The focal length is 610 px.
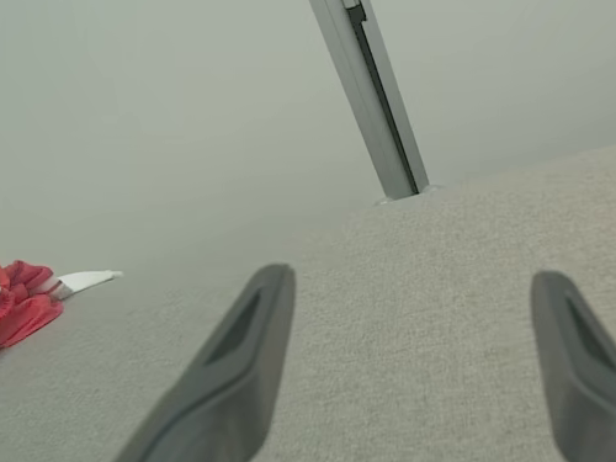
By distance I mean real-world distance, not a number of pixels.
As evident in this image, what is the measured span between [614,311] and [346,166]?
56.0cm

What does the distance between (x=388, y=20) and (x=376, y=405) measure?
53.6 centimetres

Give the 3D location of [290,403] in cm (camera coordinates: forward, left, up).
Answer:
(30.8, 0.9, -8.7)

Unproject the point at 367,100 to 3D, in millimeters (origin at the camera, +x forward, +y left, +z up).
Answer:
(759, -76, 164)

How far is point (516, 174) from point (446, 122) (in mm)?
296

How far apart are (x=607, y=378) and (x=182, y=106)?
0.792 metres

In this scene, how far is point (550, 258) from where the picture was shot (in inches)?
12.70

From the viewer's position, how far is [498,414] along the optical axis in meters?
0.245

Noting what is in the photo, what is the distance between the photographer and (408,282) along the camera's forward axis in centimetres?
36.3

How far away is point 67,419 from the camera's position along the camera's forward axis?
1.280 ft

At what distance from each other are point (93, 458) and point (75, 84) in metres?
0.617

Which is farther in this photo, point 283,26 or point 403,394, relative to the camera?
point 283,26

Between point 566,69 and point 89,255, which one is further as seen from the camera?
point 89,255

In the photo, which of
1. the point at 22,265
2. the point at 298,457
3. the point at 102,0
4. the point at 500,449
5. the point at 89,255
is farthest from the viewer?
the point at 89,255

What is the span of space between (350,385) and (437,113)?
1.676 ft

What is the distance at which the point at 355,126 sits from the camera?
0.774 meters

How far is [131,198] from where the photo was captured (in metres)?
0.912

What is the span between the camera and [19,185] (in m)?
0.947

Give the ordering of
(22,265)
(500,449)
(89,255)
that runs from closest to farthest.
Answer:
(500,449)
(22,265)
(89,255)

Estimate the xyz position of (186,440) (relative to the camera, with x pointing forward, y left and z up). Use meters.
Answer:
(0.075, 0.014, -0.025)

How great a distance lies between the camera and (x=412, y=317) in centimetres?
32.9

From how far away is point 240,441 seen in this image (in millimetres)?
83

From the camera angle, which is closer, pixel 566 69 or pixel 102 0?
pixel 566 69
